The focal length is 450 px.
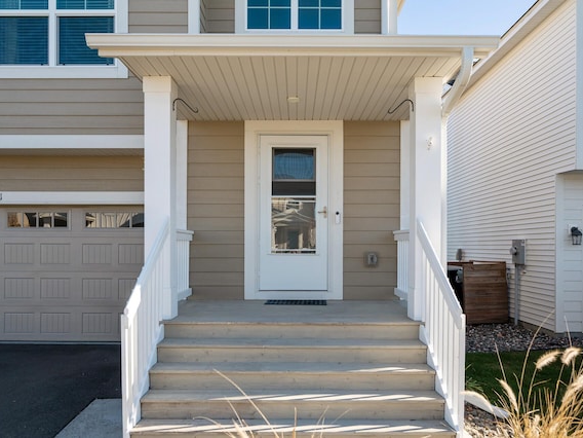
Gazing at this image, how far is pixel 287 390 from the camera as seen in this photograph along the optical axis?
3369 mm

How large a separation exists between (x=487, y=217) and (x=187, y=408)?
817 centimetres

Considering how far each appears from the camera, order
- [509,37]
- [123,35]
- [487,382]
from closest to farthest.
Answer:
[123,35], [487,382], [509,37]

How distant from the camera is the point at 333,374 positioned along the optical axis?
339cm

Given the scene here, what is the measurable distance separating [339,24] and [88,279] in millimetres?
4384

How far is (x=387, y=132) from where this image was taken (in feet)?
17.5

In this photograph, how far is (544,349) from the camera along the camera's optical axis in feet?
20.9

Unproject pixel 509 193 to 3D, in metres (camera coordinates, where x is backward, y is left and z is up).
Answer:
(-8.51, -4.17, 0.48)

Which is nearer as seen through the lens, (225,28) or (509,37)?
(225,28)

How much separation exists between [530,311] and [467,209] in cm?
359

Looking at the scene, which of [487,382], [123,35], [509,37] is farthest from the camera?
[509,37]

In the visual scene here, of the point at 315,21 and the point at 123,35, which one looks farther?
the point at 315,21

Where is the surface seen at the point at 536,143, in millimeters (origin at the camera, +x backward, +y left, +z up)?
(-7569, -4168, 1284)

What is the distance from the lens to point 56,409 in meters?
3.82

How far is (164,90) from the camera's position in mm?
3906

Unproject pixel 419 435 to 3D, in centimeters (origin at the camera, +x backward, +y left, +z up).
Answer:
(-299, -86, -145)

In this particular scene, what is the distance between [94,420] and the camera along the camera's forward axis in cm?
358

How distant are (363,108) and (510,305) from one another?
17.9 ft

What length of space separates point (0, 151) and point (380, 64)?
4.61 m

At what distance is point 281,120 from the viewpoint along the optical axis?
17.3 feet

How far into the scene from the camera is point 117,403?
3889mm

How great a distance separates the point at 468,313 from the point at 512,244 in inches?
59.4

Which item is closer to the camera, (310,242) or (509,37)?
(310,242)
